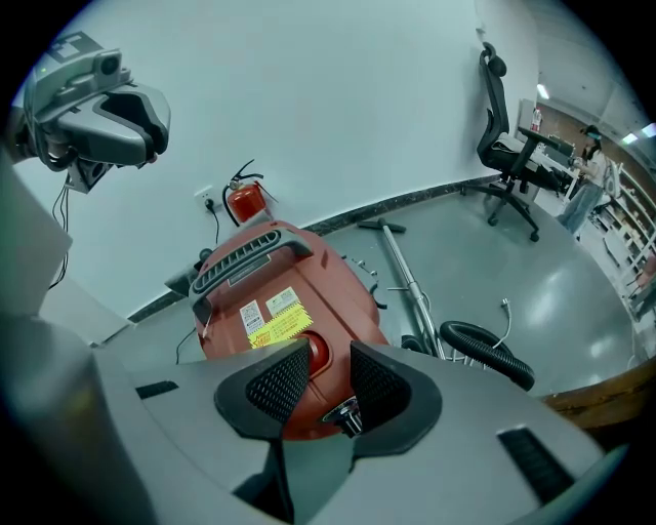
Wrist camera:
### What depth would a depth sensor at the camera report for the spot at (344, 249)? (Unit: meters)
Roughly 0.782 m

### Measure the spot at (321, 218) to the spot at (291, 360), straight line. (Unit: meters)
Roughly 0.774 m

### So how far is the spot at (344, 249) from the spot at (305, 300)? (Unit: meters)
Roughly 0.655 m

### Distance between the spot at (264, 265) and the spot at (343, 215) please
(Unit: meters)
Roughly 0.726 m

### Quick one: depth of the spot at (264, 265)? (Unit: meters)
Roughly 0.172 m

